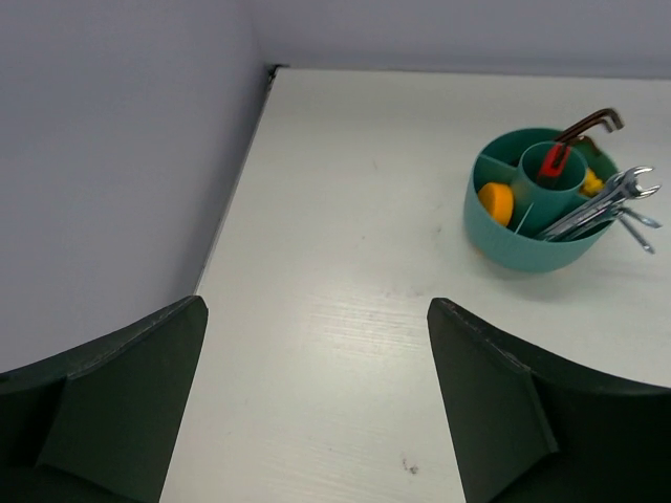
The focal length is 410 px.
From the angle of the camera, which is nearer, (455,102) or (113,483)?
(113,483)

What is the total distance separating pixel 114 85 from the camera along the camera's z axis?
1.289 feet

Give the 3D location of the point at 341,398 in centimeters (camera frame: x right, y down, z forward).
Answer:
(1.1, 15.2, 44.2)

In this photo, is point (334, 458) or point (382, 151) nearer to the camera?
point (334, 458)

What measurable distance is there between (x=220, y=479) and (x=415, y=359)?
0.24 meters

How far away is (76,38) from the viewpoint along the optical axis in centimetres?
34.6

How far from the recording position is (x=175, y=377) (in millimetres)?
122

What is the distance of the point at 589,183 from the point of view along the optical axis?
41.4 cm

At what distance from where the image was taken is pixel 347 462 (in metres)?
0.41

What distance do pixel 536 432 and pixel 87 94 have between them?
1.400 ft

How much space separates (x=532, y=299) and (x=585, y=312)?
0.06m

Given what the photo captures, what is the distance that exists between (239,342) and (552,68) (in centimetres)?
60.3

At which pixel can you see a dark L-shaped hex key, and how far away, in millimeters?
(587, 121), 434 millimeters

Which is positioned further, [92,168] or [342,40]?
[342,40]

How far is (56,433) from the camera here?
0.229ft

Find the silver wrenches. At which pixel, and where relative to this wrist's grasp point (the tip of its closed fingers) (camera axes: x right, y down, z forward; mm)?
(602, 200), offset (267, -72, 241)

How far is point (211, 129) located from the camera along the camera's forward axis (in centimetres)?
57.2

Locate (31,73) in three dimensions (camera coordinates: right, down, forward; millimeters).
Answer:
(-231, -142, 312)

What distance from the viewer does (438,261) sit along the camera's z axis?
19.50 inches
